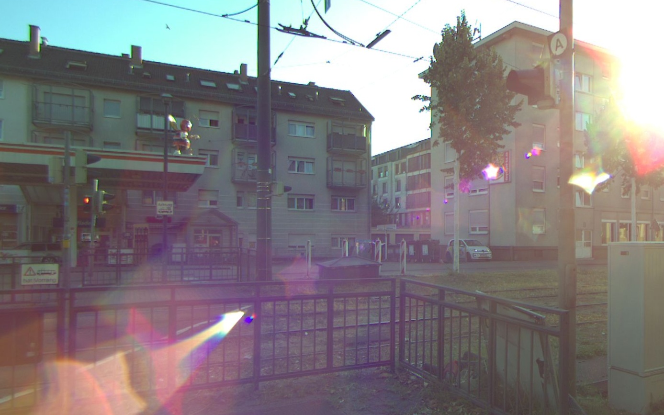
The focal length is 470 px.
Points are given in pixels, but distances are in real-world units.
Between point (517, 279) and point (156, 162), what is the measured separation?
1699 cm

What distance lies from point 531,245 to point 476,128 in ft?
60.8

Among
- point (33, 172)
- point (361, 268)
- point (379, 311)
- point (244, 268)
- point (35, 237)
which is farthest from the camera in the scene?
point (35, 237)

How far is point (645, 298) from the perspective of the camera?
11.3 ft

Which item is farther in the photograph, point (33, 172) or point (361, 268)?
point (33, 172)

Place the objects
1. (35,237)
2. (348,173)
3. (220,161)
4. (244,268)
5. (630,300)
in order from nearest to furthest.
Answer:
(630,300)
(244,268)
(35,237)
(220,161)
(348,173)

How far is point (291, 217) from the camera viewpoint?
39.3m

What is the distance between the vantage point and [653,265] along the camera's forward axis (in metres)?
3.53

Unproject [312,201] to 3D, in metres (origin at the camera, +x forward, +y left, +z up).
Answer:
(40.14, 1.55, 0.47)

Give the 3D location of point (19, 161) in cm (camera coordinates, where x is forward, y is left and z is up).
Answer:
(2324, 1398, 195)

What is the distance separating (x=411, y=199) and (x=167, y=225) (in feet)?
161

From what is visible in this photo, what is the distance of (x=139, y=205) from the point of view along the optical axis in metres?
35.5

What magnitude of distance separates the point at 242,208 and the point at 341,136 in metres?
9.89

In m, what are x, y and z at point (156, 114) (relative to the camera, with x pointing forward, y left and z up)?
(35.10, 12.15, 6.23)

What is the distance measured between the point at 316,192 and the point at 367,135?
274 inches

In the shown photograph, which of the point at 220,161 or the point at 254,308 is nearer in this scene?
the point at 254,308

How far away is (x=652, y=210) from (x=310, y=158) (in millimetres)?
28351

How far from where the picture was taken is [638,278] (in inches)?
135

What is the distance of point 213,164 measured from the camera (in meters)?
37.5

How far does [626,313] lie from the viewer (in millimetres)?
3494

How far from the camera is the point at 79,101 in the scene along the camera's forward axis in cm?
3477

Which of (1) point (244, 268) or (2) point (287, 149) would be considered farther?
(2) point (287, 149)

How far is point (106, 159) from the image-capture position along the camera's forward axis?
880 inches
